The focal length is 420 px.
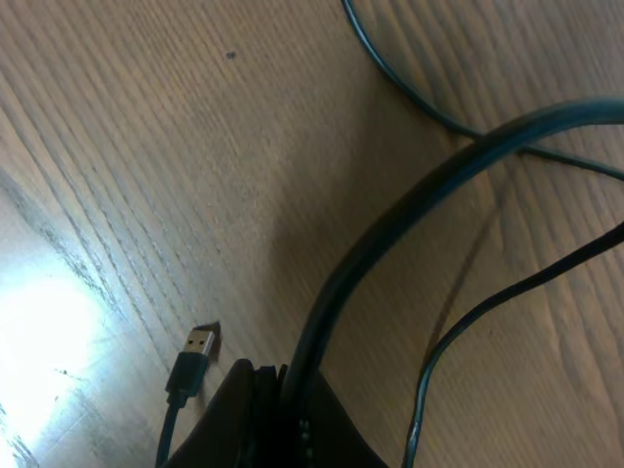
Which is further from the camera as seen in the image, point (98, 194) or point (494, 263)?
point (494, 263)

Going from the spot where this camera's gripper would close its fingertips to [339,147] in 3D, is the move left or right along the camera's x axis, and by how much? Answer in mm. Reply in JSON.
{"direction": "right", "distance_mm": 22}

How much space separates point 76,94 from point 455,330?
0.22 m

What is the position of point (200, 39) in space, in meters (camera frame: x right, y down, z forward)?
(-0.052, -0.091, 0.193)

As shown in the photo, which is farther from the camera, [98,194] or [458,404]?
[458,404]

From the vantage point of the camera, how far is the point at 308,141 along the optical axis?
0.683 feet

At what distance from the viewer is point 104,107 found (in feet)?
0.60

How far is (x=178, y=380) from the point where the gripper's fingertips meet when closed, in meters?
0.11

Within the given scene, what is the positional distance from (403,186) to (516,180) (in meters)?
0.07

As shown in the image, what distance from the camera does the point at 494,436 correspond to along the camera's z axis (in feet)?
0.79

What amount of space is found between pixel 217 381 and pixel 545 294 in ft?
0.61

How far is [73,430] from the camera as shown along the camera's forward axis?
18.5cm

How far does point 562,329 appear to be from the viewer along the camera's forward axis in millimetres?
250

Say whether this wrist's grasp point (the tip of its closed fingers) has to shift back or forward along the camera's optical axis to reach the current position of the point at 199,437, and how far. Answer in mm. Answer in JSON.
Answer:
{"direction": "back", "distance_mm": 35}

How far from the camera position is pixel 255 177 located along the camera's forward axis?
20.2 cm

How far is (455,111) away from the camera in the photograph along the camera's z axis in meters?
0.23

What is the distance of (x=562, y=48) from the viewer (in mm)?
243

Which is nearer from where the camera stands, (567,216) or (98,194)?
(98,194)

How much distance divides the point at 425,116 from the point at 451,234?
6.3cm

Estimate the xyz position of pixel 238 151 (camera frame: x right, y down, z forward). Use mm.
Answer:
(-35, -39, 199)

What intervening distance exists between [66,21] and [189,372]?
0.549 feet

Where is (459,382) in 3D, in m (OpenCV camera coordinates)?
(0.079, 0.080, 0.235)

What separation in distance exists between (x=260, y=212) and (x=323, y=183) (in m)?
0.03

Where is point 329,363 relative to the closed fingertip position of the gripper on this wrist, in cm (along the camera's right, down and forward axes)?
(1.7, 3.2, 12.1)

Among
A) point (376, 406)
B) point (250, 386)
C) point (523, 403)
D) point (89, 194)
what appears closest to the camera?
point (250, 386)

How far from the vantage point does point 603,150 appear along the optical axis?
0.828ft

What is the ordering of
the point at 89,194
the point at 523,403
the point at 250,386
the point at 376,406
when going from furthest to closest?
1. the point at 523,403
2. the point at 376,406
3. the point at 89,194
4. the point at 250,386
